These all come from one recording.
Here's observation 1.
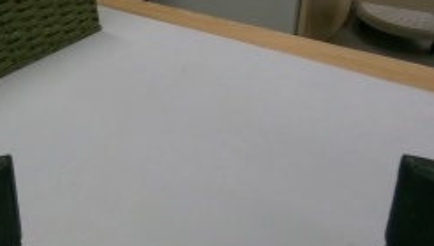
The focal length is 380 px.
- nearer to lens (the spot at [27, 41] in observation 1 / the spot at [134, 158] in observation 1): The spot at [134, 158] in observation 1.
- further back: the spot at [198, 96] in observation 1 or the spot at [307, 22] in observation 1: The spot at [307, 22] in observation 1.
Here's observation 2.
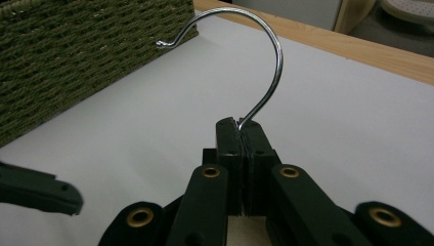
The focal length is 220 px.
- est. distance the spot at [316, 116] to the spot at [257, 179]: 17.4 cm.
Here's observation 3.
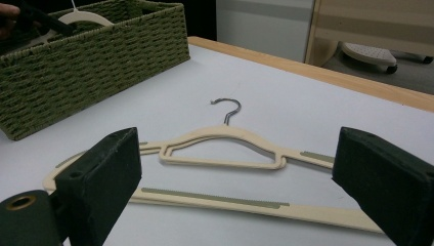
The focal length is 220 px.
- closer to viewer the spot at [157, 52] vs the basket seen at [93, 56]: The basket seen at [93, 56].
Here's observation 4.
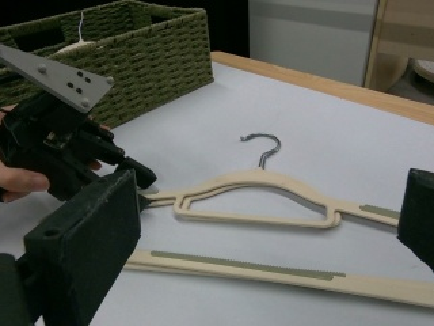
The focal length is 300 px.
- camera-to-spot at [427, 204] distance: 7.8 cm.
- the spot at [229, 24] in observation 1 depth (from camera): 59.9 cm.
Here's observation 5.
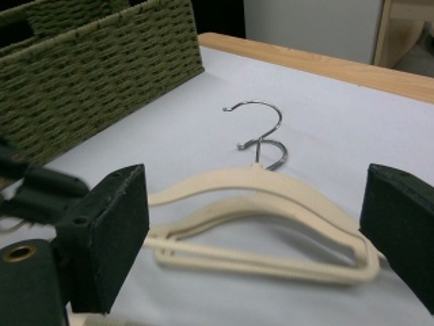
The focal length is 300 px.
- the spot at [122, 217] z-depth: 8.0 cm.
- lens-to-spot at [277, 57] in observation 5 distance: 49.5 cm.
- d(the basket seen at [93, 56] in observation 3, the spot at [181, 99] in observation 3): 16.6 cm.
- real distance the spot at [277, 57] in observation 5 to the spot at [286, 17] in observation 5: 113.2 cm.
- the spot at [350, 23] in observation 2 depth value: 135.7 cm.
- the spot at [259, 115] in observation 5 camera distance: 35.0 cm.
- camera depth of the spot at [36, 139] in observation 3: 34.3 cm.
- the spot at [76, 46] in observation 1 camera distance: 49.6 cm.
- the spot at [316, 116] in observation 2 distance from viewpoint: 23.1 cm.
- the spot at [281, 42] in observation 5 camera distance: 155.4 cm.
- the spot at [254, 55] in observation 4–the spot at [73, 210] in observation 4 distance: 181.7 cm.
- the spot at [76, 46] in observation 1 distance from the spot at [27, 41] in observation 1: 6.7 cm.
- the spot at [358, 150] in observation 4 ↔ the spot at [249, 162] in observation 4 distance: 13.0 cm.
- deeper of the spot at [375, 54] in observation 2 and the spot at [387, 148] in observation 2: The spot at [375, 54] in observation 2.
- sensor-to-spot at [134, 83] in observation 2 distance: 30.5 cm.
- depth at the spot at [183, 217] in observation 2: 5.5 cm.
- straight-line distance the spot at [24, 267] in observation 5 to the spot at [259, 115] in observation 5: 31.4 cm.
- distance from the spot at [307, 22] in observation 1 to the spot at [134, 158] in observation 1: 140.5 cm.
